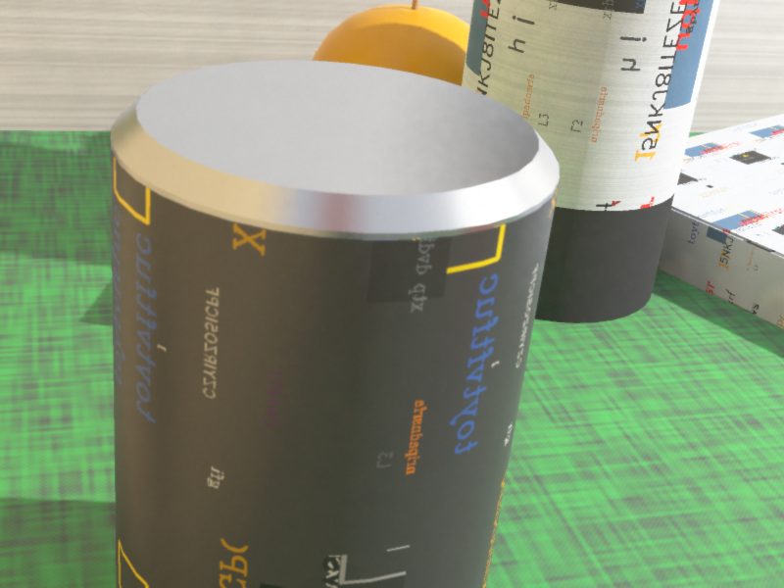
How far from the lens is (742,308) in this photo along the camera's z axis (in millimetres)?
391

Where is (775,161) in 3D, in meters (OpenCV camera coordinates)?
(0.157, -0.054, 0.461)

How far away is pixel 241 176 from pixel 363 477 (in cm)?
5.1

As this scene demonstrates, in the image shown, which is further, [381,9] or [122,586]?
[381,9]

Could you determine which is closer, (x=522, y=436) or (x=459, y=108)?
(x=459, y=108)

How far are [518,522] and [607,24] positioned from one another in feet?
0.478

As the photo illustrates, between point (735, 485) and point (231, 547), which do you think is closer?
point (231, 547)

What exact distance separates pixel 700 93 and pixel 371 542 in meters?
0.432

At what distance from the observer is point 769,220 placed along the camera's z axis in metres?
0.400

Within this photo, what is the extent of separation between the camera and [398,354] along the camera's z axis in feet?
0.545

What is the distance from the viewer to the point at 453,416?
0.178 meters

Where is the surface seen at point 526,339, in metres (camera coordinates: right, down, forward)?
(0.023, 0.008, 0.190)

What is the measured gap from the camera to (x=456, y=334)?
170 mm

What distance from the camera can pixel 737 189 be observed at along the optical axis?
426 mm

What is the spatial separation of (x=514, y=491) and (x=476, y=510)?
0.091 m

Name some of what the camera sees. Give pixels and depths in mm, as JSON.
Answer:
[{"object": "can", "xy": [318, 324], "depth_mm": 162}]

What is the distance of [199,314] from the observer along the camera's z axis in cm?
16.6

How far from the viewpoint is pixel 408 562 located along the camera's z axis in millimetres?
187
